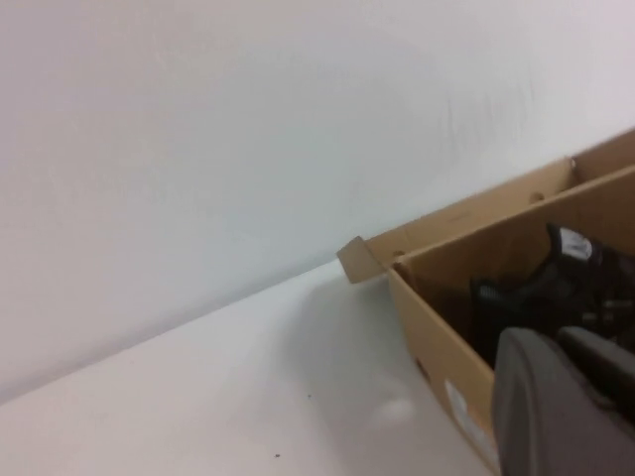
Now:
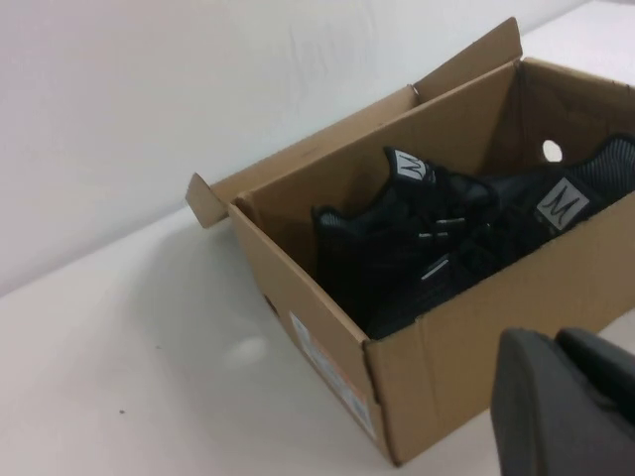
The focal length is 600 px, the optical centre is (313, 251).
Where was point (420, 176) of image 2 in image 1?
[586, 255]
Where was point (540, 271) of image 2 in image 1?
out of view
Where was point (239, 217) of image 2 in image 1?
[398, 282]
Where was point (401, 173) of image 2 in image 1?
[566, 252]
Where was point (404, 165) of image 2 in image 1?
[569, 243]
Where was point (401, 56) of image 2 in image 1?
[557, 126]
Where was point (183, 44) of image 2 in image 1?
[348, 114]
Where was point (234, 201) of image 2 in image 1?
[393, 266]
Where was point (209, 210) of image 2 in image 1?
[363, 270]
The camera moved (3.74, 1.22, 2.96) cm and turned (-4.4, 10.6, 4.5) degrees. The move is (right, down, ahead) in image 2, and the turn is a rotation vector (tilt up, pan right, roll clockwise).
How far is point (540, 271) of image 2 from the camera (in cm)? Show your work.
Same point in image 1: out of view, so can't triangulate
Depth: about 36.9 cm
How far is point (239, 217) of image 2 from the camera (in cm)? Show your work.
Same point in image 1: (398, 282)
Lens distortion: small
Without the rotation = (398, 282) rotated by (4.4, -10.6, -4.5) degrees = (287, 233)
Parallax in x = 287 - 239 = 48 px
Pixels from centre = 287 - 313 = -26 px
Depth = (focal length * move right - pixels from centre * move ahead) / parallax = (600 * 3.74 - (-26) * 2.96) / 48 = (2244 - (-76.96)) / 48 = 2320.96 / 48 = 48.4 cm
